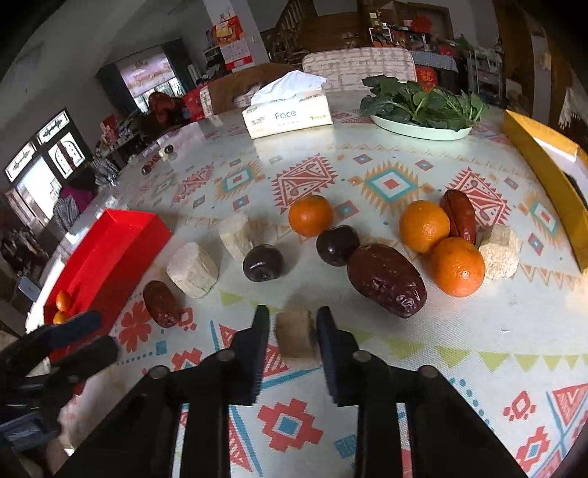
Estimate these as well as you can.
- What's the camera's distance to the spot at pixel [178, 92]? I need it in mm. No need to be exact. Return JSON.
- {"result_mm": 4515}
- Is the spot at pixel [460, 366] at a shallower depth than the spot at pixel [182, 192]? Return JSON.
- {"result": true}
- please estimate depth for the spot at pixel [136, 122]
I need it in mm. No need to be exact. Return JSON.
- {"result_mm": 2447}
